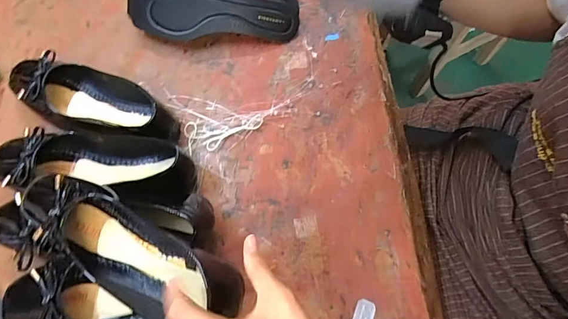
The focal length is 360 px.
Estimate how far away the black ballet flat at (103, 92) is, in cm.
46.9
